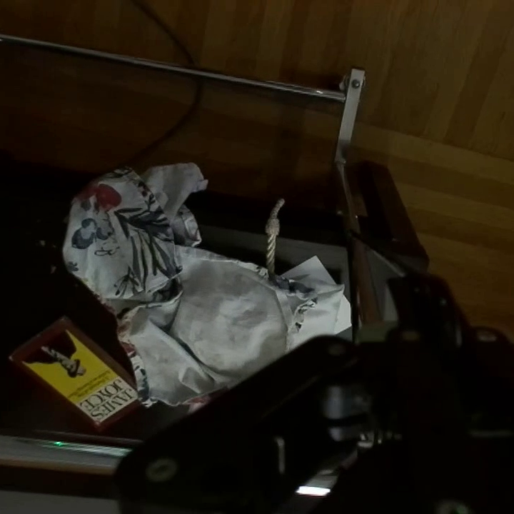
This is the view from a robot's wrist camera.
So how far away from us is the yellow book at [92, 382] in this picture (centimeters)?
Looks like 80.4 cm.
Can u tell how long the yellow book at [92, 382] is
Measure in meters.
I'd say 0.187 m.
